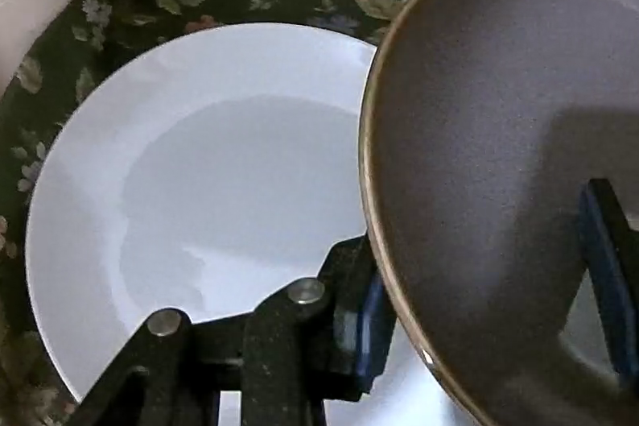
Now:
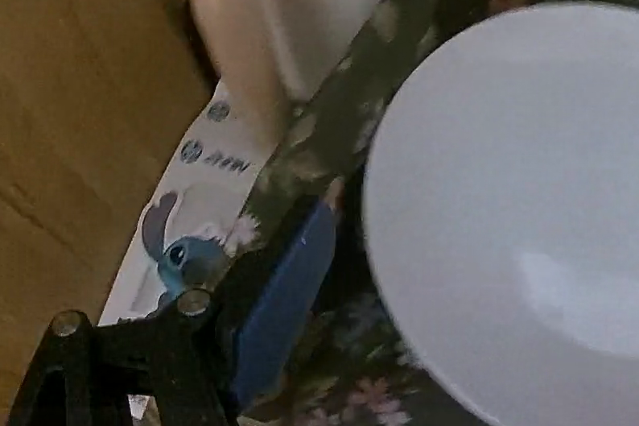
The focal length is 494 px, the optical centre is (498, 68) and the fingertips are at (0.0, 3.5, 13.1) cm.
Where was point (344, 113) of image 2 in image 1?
[0, 160]
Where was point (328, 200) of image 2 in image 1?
out of view
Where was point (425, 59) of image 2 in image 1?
[87, 97]
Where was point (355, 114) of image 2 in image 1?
[13, 159]
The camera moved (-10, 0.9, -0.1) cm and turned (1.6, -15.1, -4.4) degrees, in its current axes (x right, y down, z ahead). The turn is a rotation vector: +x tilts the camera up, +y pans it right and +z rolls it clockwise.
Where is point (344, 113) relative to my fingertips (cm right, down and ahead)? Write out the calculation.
Same point in image 1: (0, 160)
Lens distortion: too large to triangulate
Depth ≈ 14.8 cm
Right of the camera ≈ -4.8 cm
Down from the camera ≈ 1.4 cm
From the fingertips = (right, down, depth) − fingertips = (-4.8, 1.4, 14.8) − (0.0, 3.5, 13.1) = (-4.8, -2.1, 1.7) cm
Between the fingers? no
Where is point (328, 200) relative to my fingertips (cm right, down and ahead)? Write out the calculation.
Same point in image 1: out of view, so can't triangulate
Depth ≈ 13.9 cm
Right of the camera ≈ -5.1 cm
Down from the camera ≈ 4.0 cm
From the fingertips = (right, down, depth) − fingertips = (-5.1, 4.0, 13.9) − (0.0, 3.5, 13.1) = (-5.1, 0.5, 0.8) cm
Between the fingers? no
